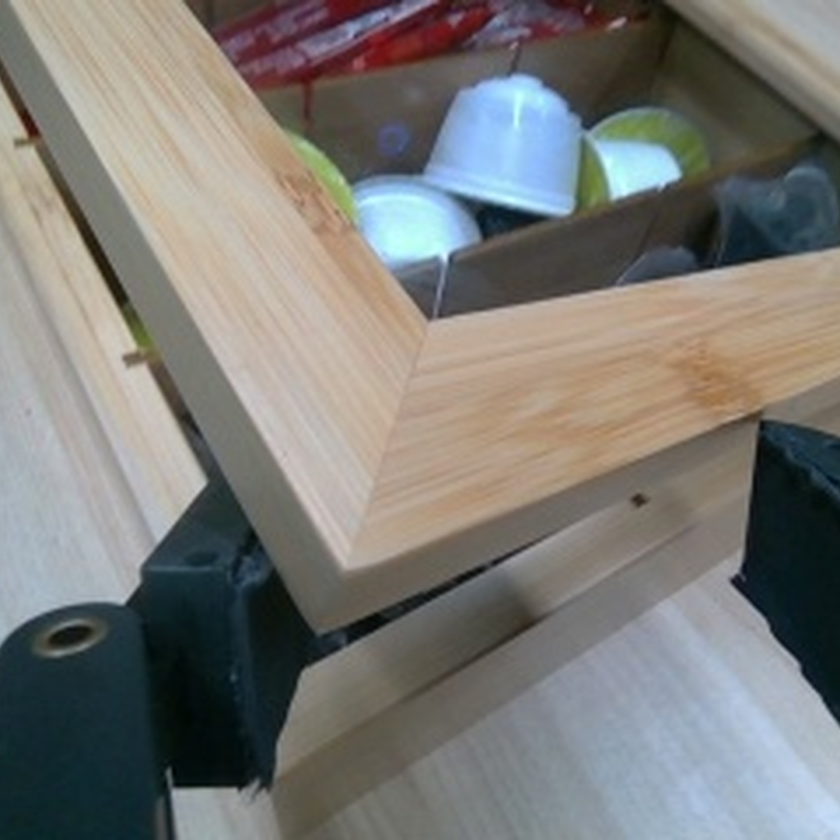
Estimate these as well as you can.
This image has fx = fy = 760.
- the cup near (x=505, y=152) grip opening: 4.0 cm
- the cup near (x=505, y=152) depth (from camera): 21.1 cm
